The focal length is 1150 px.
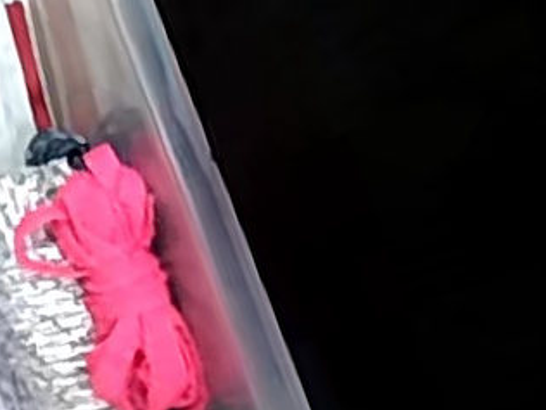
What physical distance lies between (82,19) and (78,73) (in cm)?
1.9

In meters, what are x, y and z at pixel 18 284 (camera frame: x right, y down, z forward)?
(-0.082, 0.025, 0.363)

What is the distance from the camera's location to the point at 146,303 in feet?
1.17

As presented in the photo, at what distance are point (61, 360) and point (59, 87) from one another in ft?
0.36

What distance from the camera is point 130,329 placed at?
35.5 centimetres

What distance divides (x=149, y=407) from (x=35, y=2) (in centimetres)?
15.5

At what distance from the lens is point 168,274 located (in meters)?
0.37

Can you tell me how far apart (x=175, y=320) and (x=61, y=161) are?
67 mm

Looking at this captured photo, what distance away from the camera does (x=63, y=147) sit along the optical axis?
1.285 feet

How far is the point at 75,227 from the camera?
35.3 centimetres

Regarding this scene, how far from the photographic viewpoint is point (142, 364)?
357mm

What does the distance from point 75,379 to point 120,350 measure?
0.070 feet

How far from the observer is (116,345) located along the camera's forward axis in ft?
1.16

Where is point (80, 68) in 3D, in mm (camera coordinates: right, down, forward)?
(-71, -51, 424)

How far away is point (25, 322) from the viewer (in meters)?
0.36

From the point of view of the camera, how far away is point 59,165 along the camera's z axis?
0.38 metres

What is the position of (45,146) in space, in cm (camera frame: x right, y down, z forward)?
(-7.8, -2.1, 39.4)
